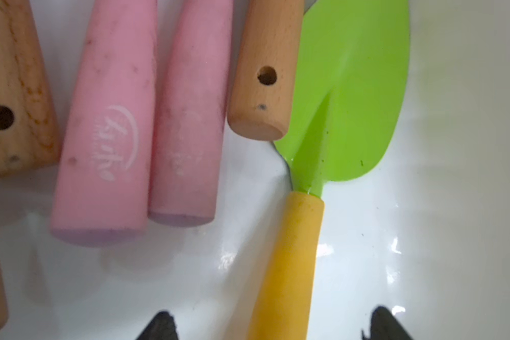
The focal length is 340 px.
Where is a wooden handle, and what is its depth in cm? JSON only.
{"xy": [259, 107], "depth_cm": 11.6}
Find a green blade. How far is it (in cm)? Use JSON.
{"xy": [351, 73], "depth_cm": 16.3}
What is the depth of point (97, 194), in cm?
9.2
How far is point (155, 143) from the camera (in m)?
0.114
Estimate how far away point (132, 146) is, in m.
0.099
